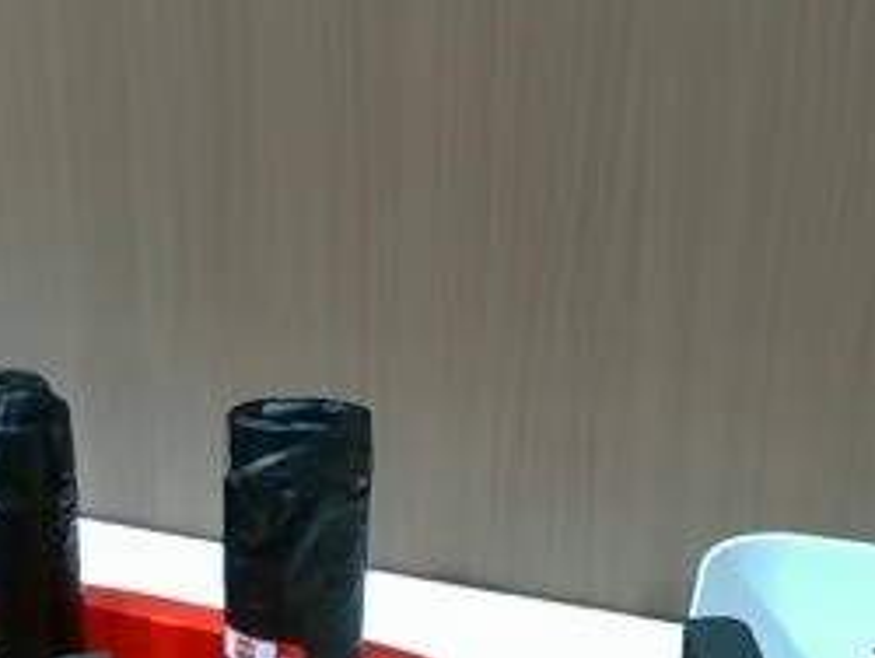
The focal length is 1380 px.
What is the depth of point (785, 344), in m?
0.570
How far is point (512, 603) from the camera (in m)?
0.638
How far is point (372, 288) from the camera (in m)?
0.619
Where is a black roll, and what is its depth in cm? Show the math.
Position in the image: (299, 453)
Edge pixels: (226, 649), (359, 651)
Apparent size = √((359 - 226)² + (651 - 649)²) = 133 px
Real size ≈ 4.2 cm
Depth = focal length · real size / apparent size = 1380 · 4.2 / 133 = 43.6 cm
